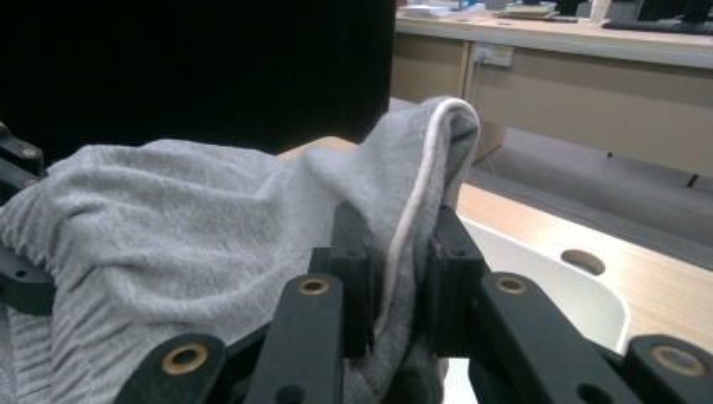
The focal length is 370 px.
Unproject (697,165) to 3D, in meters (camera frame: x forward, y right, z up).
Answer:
(1.273, 1.202, 0.131)

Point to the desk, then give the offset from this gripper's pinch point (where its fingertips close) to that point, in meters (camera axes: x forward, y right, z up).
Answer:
(639,253), offset (0.370, 0.371, -0.059)

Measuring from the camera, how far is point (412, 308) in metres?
0.09

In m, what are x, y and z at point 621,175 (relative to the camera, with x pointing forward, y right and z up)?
(2.054, 1.512, 0.154)

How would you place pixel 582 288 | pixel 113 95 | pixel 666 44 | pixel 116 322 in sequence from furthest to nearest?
pixel 666 44 → pixel 113 95 → pixel 582 288 → pixel 116 322

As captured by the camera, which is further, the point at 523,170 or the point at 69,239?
the point at 523,170

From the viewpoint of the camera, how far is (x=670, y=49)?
1190 mm

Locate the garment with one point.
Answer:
[169,244]

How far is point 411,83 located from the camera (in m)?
1.85

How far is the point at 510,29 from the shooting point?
4.786 ft

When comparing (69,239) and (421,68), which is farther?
(421,68)

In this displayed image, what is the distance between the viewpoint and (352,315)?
0.08 metres

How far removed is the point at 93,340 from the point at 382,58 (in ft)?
5.03

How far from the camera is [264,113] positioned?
3.780 ft

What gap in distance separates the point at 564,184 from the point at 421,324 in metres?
2.21

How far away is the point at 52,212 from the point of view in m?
0.13

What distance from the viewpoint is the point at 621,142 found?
1378 mm

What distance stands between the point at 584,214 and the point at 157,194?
2.00m

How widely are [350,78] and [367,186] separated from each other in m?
1.36
